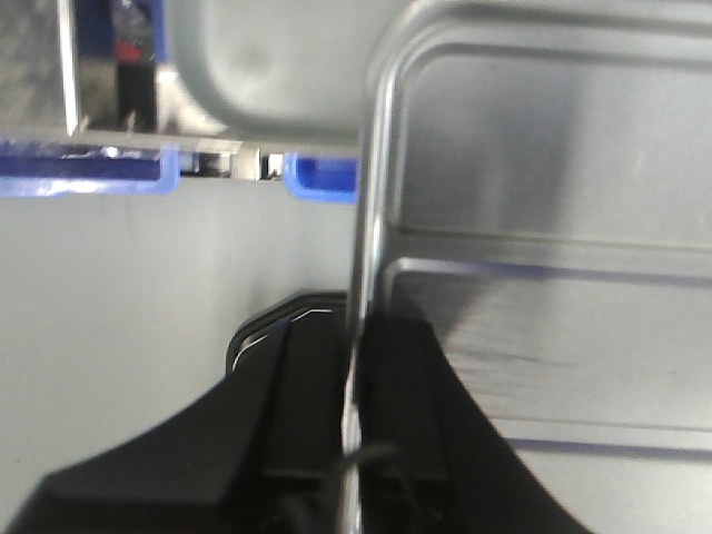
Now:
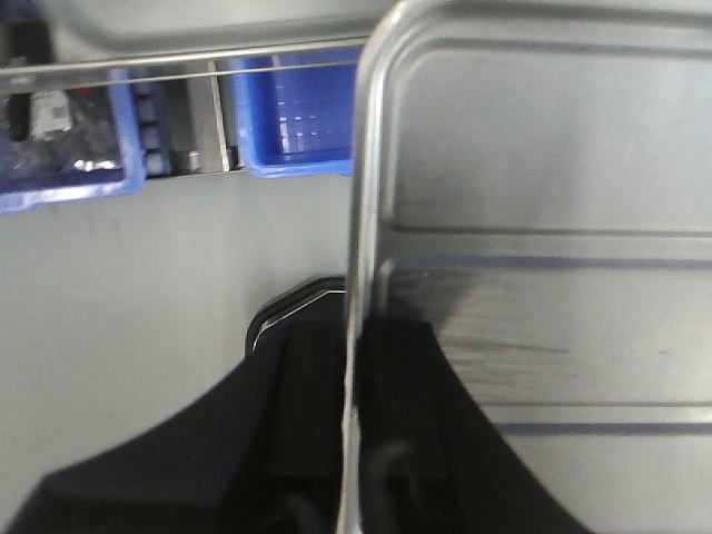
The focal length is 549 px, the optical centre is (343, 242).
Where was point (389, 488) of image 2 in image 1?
on the gripper
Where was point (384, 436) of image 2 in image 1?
on the gripper
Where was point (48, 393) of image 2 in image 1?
[34, 407]
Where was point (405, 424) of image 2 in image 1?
on the gripper
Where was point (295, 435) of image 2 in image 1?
on the gripper
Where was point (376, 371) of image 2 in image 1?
on the gripper
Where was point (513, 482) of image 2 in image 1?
on the gripper
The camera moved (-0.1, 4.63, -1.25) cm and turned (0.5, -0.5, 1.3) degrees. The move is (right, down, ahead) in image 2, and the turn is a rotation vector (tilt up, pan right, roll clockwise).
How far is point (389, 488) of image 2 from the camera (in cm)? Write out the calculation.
Same point in image 1: it moves with the camera, so can't triangulate
Depth ≈ 7.2 cm
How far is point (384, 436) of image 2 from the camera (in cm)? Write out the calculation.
Same point in image 1: it moves with the camera, so can't triangulate
Depth ≈ 7.6 cm
